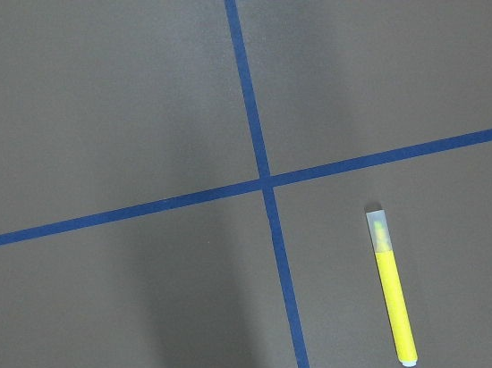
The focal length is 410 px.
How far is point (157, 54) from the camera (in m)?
0.38
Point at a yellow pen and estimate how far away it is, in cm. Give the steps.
Position in the image: (376, 218)
Edge pixels: (374, 211), (410, 366)
Size in the image = √((410 - 374)² + (366 - 211)²) = 159 px
True size ≈ 13.4 cm
Distance from the camera = focal length · true size / size in the image = 410 · 13.4 / 159 = 34.6 cm
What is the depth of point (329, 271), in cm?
36.4
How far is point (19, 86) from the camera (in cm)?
39.6
